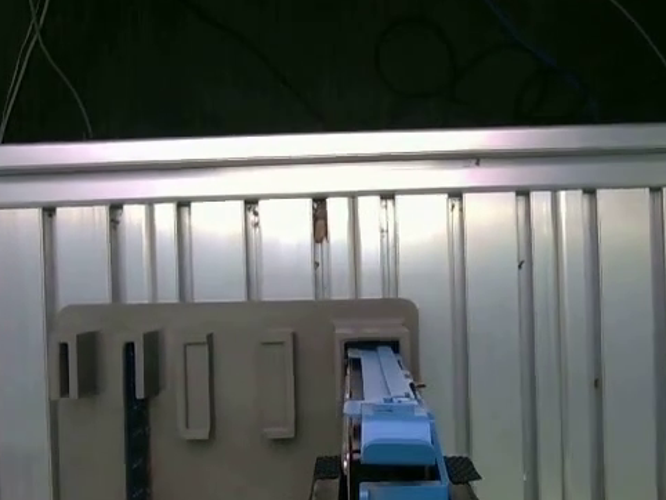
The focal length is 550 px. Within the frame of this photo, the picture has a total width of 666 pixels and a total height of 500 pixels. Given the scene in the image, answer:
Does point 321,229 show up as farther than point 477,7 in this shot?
No

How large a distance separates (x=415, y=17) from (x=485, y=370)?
3.281ft

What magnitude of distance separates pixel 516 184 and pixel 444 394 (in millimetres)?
129

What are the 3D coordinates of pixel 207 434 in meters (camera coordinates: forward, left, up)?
(0.299, 0.068, -0.101)

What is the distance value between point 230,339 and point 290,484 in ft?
0.290

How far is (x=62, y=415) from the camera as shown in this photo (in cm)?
31.3

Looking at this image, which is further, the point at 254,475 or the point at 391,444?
the point at 254,475

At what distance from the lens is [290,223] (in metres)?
0.320

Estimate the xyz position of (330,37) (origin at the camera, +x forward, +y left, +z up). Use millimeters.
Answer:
(1150, 3, 438)

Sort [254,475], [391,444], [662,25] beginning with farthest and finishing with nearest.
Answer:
1. [662,25]
2. [254,475]
3. [391,444]

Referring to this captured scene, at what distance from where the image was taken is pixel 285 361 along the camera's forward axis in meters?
0.299

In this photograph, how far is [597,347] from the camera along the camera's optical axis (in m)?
0.313

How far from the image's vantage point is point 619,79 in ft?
3.710

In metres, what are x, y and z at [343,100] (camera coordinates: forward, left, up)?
(1.148, -0.022, 0.310)

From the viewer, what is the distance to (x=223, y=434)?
0.307m

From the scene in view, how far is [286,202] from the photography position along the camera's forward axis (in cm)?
32.1

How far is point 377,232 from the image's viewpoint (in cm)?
31.9

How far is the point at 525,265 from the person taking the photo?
1.046 ft

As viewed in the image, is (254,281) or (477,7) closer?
(254,281)

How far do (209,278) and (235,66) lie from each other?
93.4 cm

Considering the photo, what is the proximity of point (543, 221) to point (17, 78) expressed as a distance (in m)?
1.212

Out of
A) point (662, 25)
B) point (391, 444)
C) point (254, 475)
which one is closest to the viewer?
point (391, 444)

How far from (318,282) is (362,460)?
19.2 cm
